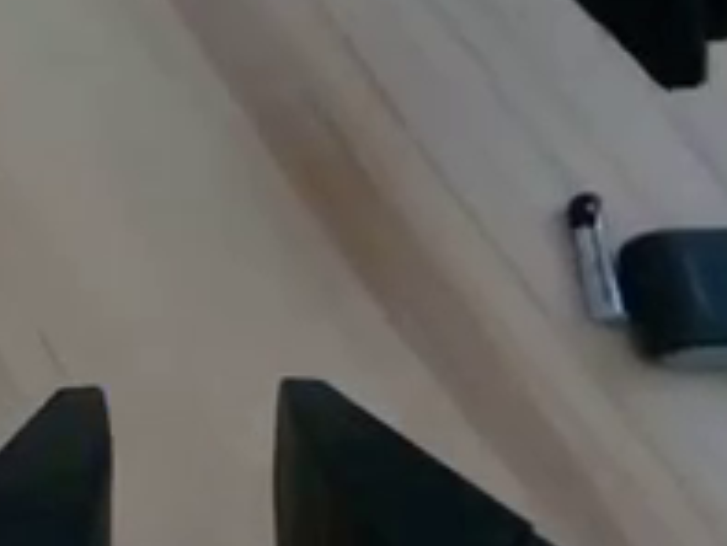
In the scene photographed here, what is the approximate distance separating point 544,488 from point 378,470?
0.292 meters

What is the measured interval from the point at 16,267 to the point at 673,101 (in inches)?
9.76

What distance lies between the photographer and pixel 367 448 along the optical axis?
9.1cm

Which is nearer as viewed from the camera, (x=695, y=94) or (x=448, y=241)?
(x=448, y=241)

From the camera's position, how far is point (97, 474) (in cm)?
8.5

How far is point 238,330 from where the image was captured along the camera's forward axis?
355mm

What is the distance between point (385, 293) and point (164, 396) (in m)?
0.080

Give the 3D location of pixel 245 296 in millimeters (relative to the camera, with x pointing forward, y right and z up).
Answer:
(361, -36, -7)

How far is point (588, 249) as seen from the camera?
416mm

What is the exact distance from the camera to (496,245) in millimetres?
405

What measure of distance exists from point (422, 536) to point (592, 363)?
0.326 m

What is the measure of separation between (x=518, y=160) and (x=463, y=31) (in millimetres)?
53

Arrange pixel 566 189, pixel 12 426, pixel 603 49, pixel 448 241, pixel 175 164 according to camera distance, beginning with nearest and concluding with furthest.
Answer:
pixel 12 426 < pixel 175 164 < pixel 448 241 < pixel 566 189 < pixel 603 49

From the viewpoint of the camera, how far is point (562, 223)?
1.376 feet

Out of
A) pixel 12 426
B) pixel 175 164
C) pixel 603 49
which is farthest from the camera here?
pixel 603 49

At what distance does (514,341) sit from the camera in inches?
15.37

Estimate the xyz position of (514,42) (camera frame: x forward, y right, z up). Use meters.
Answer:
(0.448, 0.051, 0.082)

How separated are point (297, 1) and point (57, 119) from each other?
4.02 inches

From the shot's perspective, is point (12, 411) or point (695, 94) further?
point (695, 94)

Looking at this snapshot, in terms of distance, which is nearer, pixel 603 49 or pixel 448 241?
pixel 448 241

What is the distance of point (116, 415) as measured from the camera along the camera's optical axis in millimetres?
328

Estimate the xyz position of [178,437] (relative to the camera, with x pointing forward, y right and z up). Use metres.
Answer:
(0.333, -0.051, -0.046)

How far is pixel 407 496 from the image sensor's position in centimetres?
8.4
